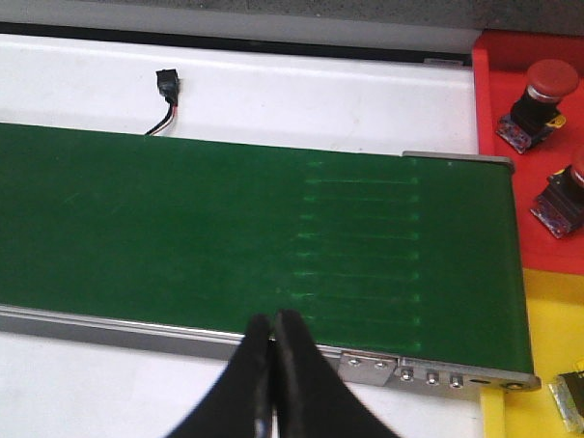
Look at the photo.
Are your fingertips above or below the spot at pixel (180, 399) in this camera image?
Above
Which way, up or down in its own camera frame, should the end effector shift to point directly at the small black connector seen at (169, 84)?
Up
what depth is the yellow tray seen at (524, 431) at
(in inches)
12.5 in
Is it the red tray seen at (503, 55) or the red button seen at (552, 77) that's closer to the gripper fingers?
The red button
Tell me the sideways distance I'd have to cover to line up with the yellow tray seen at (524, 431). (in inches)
Right by 6.4 in
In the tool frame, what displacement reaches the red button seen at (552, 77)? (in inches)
Right by 8.2 in; up by 1.8 in; forward by 11.2 in
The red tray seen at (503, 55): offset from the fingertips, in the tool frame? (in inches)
Right by 8.4 in; up by 2.3 in; forward by 15.2 in
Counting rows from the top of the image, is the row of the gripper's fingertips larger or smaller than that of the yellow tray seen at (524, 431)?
Smaller
